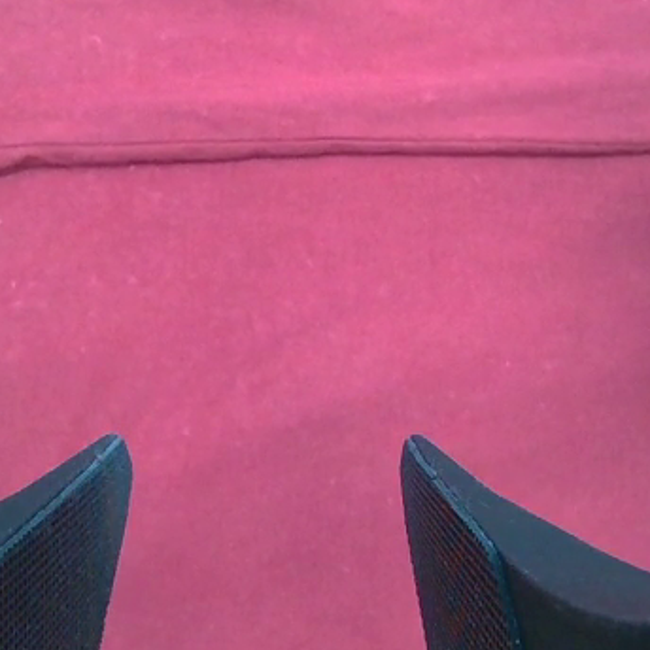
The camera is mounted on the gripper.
The distance from the camera to the cloth at (269, 195) is 30.8 cm.
